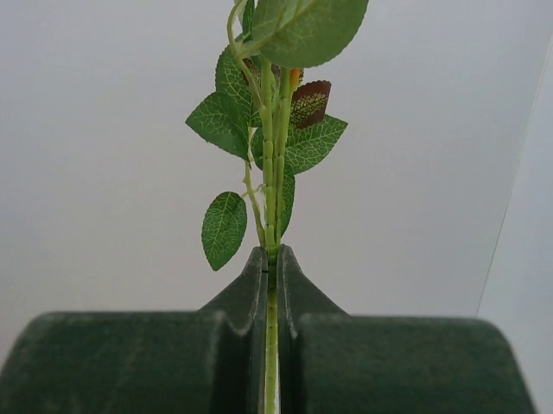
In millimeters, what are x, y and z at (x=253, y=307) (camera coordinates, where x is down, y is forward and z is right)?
(24, 82, -6)

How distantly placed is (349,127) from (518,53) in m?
0.26

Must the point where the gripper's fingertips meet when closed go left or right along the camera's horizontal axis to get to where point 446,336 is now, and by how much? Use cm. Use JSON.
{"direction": "right", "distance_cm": 1.8}

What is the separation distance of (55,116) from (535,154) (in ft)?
2.23

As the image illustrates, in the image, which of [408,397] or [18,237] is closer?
[408,397]

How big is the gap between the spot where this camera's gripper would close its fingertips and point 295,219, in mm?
365

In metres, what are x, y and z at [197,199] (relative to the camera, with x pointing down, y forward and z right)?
(-0.017, 0.502, -0.117)

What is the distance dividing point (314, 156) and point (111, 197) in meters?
0.44

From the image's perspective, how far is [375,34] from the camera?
460mm

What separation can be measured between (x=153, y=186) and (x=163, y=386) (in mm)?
498

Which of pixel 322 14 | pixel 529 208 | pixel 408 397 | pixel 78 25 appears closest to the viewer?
pixel 408 397

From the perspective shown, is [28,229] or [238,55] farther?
[28,229]

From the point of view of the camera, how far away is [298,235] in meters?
0.52

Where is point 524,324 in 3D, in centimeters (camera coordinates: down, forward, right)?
(15.8, 46.4, 34.3)

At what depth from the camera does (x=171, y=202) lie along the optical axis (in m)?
0.50

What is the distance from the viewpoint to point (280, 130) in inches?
4.97

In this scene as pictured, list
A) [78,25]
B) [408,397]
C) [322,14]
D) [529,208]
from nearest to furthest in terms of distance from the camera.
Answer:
1. [408,397]
2. [322,14]
3. [78,25]
4. [529,208]

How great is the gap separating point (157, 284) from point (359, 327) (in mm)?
543

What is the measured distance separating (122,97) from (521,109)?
57.0cm

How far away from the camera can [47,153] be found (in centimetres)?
47.7

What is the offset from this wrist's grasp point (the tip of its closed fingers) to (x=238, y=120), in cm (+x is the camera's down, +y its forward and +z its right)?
(-5.3, -2.3, -1.3)

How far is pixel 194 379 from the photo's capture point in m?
0.03

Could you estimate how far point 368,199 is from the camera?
511 mm

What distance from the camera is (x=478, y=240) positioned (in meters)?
0.53

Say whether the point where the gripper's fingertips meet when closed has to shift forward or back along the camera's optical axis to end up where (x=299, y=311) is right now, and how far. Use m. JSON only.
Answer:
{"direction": "back", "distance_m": 0.071}

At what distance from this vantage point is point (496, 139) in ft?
1.63
